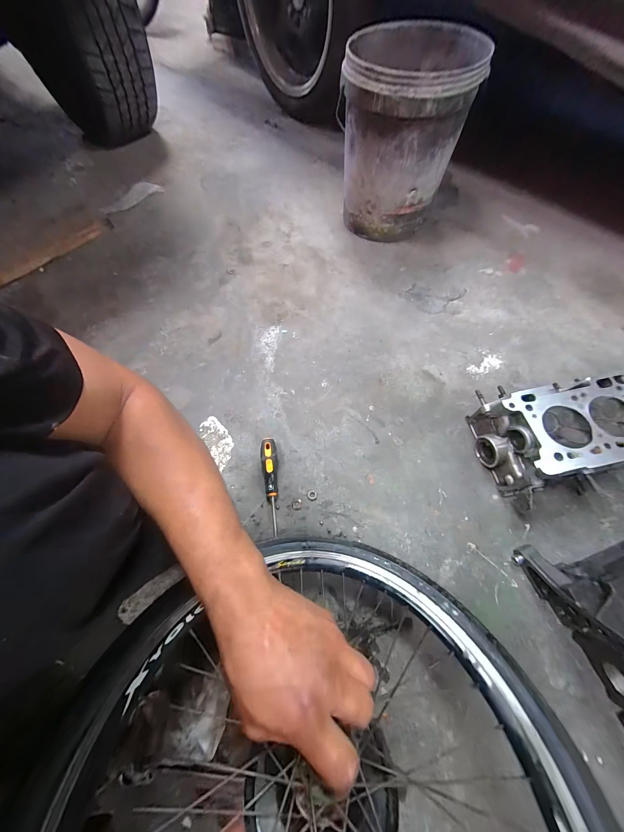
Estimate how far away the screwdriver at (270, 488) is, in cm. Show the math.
Edges: (266, 438), (277, 537)
Actual size across the line of sight ≈ 18.7 cm
Size in pixels = √((277 - 266)² + (537 - 438)²) = 100 px
Focal length ≈ 260 px
Distance = focal length × actual size / size in pixels = 260 × 18.7 / 100 = 48.6 cm
